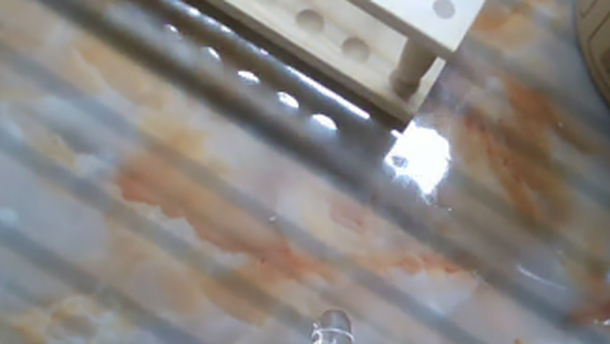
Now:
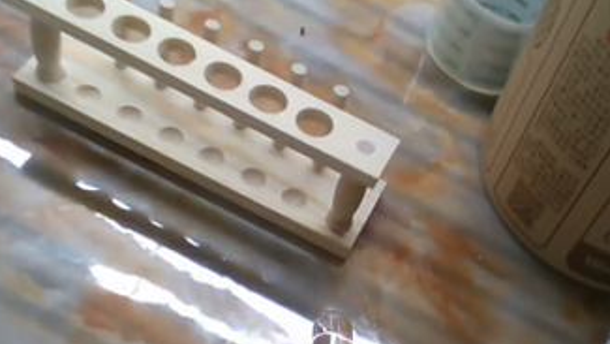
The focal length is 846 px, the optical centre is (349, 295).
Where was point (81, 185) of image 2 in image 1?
[114, 23]
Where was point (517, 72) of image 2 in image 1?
out of view
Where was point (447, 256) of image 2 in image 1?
[524, 123]
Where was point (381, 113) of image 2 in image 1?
out of view
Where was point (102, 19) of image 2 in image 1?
out of view
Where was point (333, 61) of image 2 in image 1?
out of view
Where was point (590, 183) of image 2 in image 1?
out of view
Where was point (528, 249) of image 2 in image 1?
out of view
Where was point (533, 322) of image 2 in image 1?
out of view
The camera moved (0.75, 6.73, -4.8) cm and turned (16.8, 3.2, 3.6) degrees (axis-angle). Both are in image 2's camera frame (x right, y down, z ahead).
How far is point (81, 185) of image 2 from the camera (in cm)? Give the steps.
In image 1: (114, 23)
Lens distortion: small
Corrected for the turn = (114, 23) rotated by (-16.8, -3.2, -3.6) degrees = (66, 294)
Shift in y = 294 − 185 = 109 px
Pixels from centre = 294 − 295 = -1 px
Depth = (focal length × move down − pixels from centre × move ahead) ÷ shift = (846 × 6.73 − (-1) × (-4.8)) ÷ 109 = (5693.58 − 4.8) ÷ 109 = 5688.78 ÷ 109 = 52.2 cm
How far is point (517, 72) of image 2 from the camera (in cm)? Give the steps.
In image 1: out of view, so can't triangulate
Estimated depth ≈ 54.8 cm
